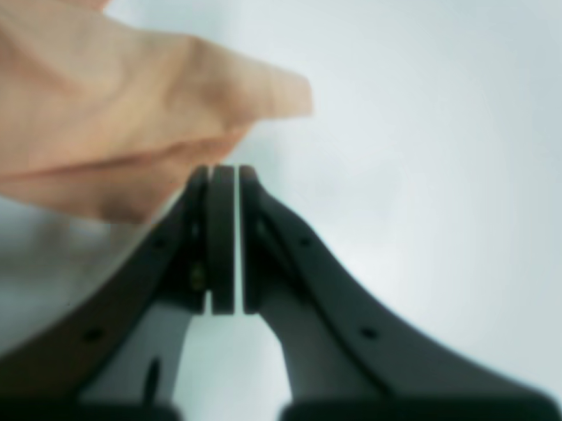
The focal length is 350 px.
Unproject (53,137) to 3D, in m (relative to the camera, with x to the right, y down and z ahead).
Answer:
(-0.087, -0.028, 0.123)

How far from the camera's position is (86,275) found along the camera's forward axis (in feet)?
0.440

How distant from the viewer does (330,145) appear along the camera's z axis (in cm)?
18.9

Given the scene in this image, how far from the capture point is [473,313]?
21.6cm

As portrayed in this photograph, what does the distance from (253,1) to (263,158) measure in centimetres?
8.0

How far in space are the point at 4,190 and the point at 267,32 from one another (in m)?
0.141

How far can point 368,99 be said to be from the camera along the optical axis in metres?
0.200

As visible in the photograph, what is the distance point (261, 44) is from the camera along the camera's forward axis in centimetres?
17.6

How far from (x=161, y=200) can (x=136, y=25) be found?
3.24 inches

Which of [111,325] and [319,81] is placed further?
[319,81]

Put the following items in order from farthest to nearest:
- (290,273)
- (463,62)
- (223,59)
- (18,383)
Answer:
(463,62)
(223,59)
(290,273)
(18,383)

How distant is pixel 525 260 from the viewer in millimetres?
231

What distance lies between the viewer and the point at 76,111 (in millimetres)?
126

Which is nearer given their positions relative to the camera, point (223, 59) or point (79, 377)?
point (79, 377)

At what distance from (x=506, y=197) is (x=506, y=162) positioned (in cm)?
2.1

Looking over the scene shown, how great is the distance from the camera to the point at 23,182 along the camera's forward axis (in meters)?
0.124

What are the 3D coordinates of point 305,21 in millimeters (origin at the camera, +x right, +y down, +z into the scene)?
(12, -99, 186)

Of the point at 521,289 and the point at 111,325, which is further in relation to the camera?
the point at 521,289

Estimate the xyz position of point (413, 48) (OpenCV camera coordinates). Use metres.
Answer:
(0.075, -0.093, 0.211)

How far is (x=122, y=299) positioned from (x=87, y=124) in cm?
9.4

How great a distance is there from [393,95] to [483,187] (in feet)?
0.255

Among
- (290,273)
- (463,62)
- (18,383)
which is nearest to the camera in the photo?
(18,383)

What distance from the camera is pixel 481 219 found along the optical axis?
0.728 ft
